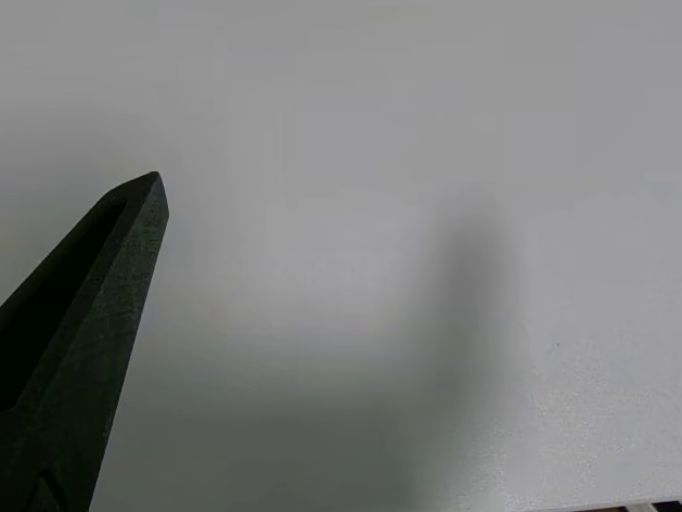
<question>How far from the camera would you say the surface at (200, 427) is? Reply in plain English.</question>
<answer>176 mm.</answer>
<question>I need to know which of the surface at (243, 491) and the surface at (334, 107) is farther from the camera. Reply in plain English.</question>
<answer>The surface at (334, 107) sits farther back.</answer>
<question>Please estimate how far the surface at (445, 173) lies from the surface at (243, 491). Reply in plain English.</question>
<answer>They're about 100 mm apart.</answer>
